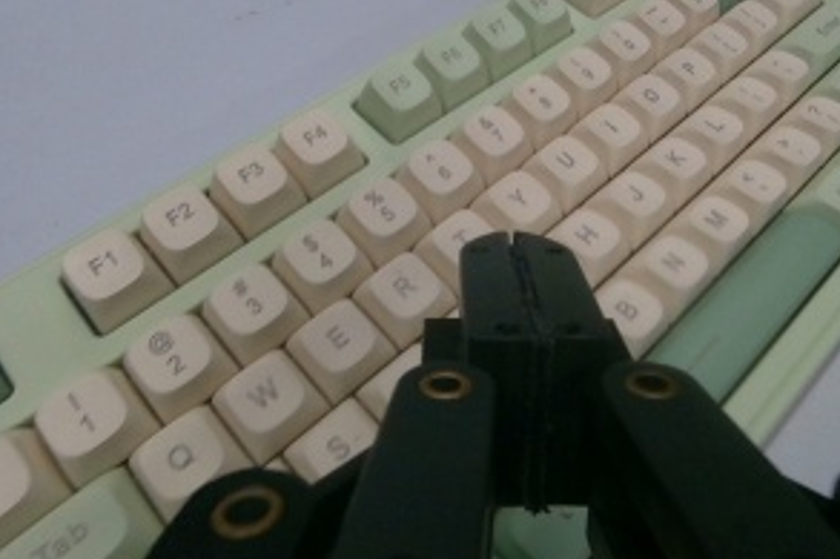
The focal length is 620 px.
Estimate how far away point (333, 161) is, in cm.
15.8
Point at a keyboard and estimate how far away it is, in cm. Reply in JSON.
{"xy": [723, 98], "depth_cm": 18.3}
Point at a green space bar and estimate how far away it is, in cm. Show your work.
Position in the image: (721, 336)
Endpoints: (723, 273), (781, 328)
Span in the image = sqrt((781 - 723)^2 + (328 - 273)^2) = 80 px
Actual span: about 1.8 cm
Distance from the camera = focal length * actual span / span in the image = 620 * 1.8 / 80 = 13.9 cm
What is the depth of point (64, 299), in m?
0.140
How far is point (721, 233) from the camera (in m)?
0.154
